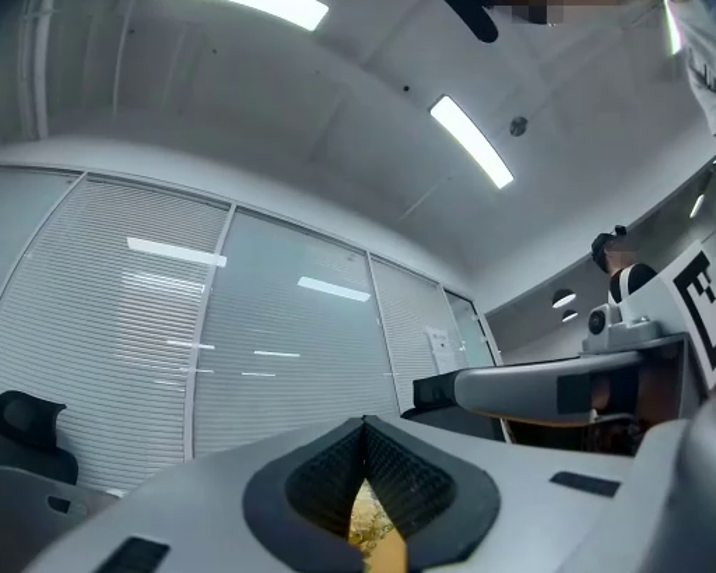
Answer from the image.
**Where along the depth axis is the spot at pixel (407, 207), counting from the camera?**
2.79 m.

**From the camera, how far is the spot at pixel (467, 320)?**
2.39 m.

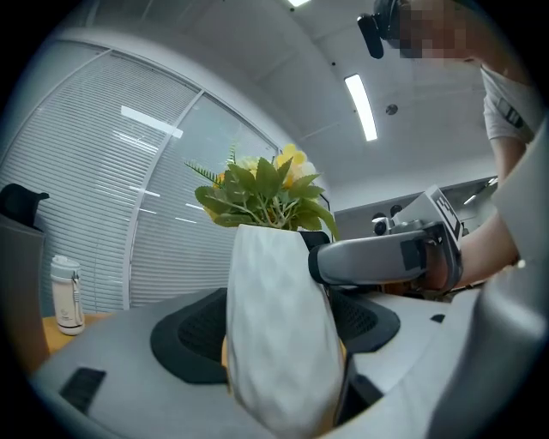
**Where along the depth axis is the spot at pixel (369, 155), counting from the camera?**
2.53 m.

**From the camera, how far is the spot at pixel (370, 218)?**
3.81 m.

